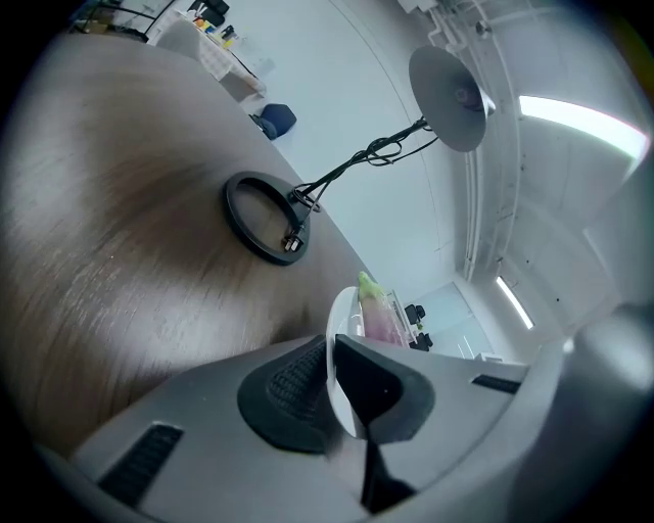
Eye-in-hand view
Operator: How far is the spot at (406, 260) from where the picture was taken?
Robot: 329.6 centimetres.
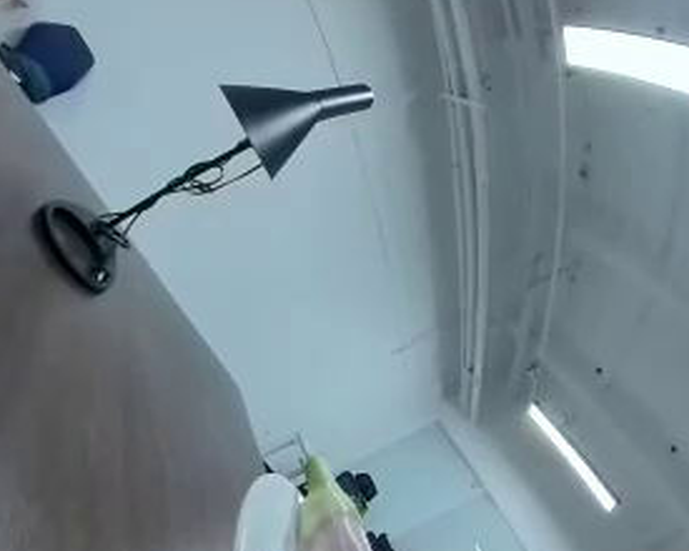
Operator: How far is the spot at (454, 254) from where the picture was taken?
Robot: 403.4 centimetres.
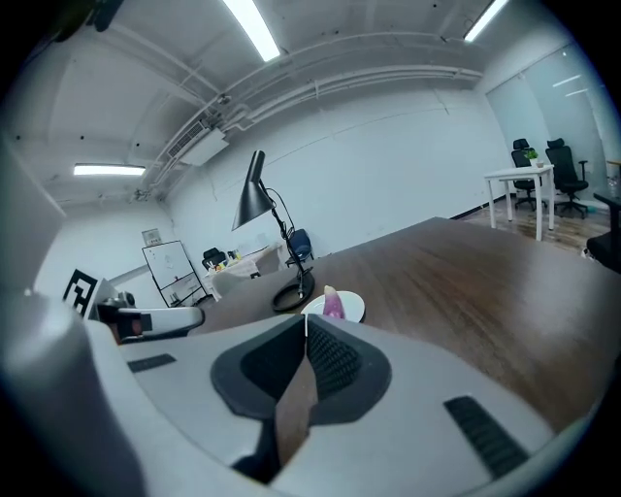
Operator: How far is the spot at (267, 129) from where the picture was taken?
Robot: 230.9 centimetres.
